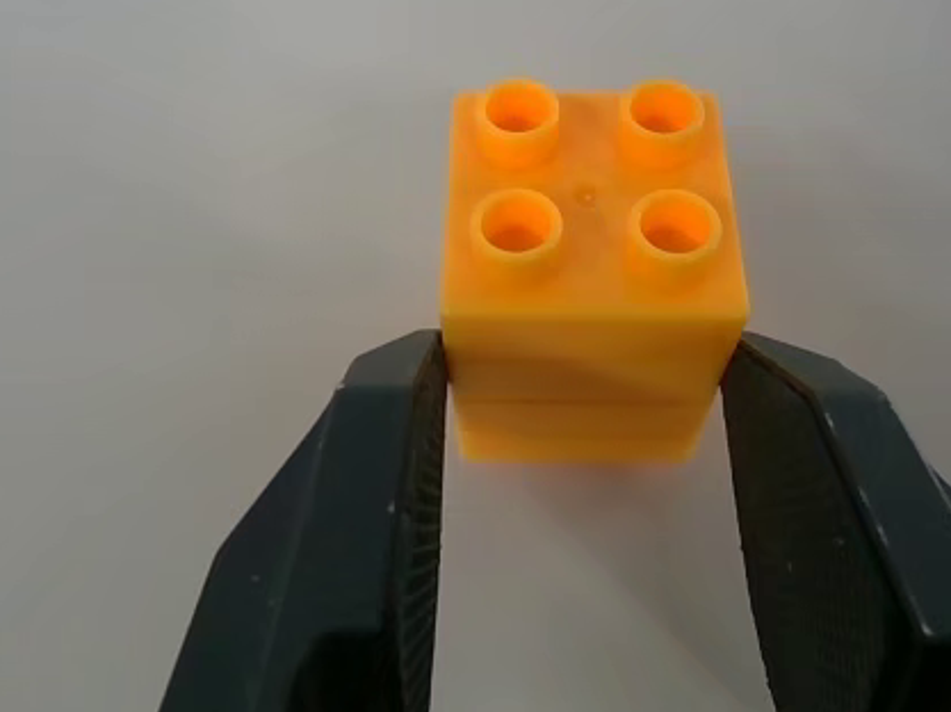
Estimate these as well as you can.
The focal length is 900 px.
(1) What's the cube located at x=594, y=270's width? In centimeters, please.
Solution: 3.1
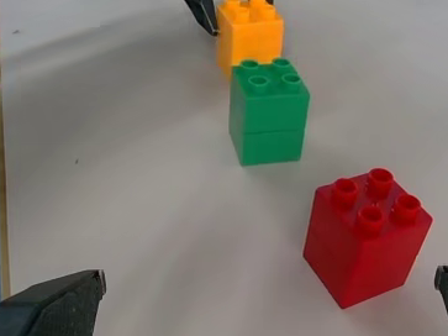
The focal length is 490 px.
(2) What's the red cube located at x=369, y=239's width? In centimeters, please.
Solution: 5.0
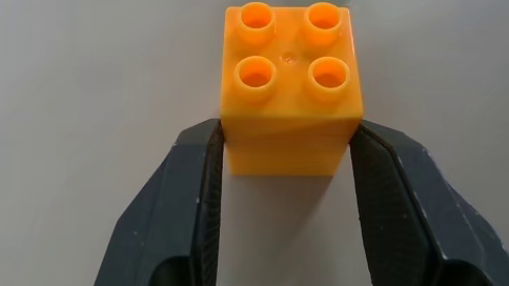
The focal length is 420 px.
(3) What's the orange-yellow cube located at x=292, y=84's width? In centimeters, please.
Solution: 3.1
